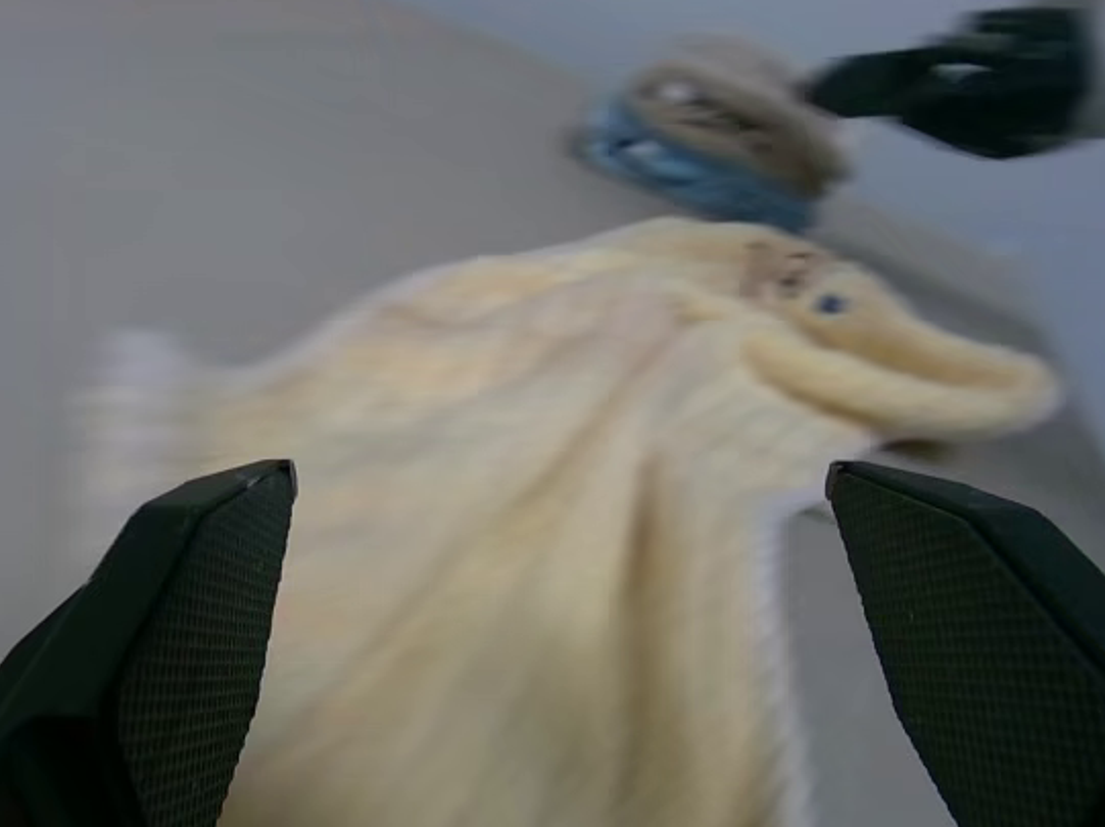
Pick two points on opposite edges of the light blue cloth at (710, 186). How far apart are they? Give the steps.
True span ≈ 15.5 cm
Edge pixels: (587, 124), (799, 231)
Apparent span = sqrt((799 - 587)^2 + (231 - 124)^2) = 237 px
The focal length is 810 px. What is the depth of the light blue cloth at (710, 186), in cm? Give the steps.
Distance = focal length * true span / apparent span = 810 * 15.5 / 237 = 53.0 cm
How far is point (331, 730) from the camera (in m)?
0.15
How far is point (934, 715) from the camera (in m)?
0.08
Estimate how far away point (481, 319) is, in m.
0.28
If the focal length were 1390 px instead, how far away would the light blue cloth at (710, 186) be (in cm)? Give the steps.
Distance = focal length * true span / apparent span = 1390 * 15.5 / 237 = 90.9 cm
